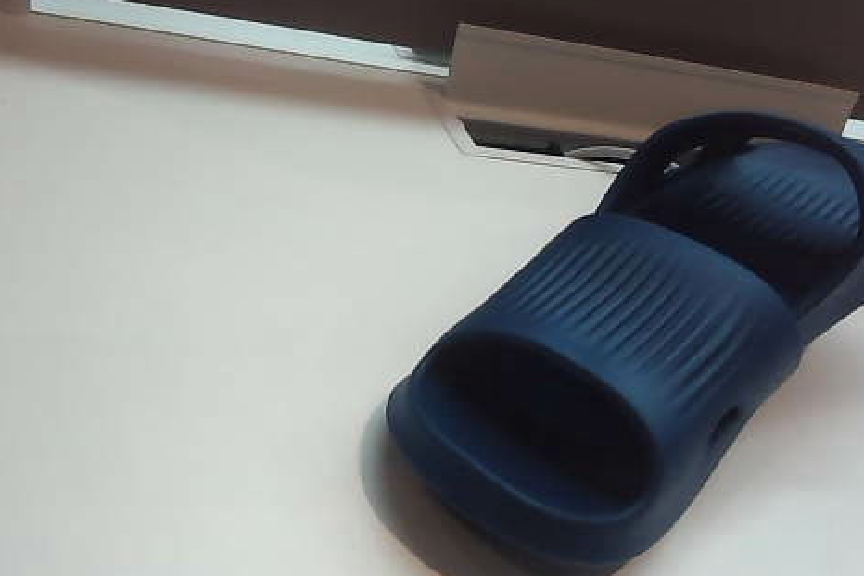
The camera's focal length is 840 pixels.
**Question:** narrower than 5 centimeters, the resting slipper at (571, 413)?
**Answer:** no

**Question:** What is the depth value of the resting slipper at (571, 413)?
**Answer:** ~29.9 centimeters

